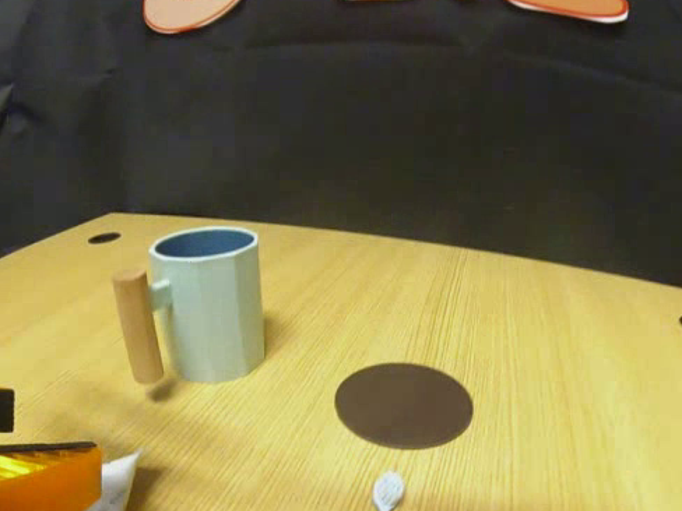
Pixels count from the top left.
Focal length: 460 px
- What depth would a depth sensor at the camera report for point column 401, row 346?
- ~311 mm
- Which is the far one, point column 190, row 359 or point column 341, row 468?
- Point column 190, row 359
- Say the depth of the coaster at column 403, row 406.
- ~243 mm
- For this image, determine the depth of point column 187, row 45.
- ~581 mm
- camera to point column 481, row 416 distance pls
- ~234 mm
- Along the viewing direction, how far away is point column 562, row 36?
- ~412 mm
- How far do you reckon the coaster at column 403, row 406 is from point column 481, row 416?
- ~47 mm
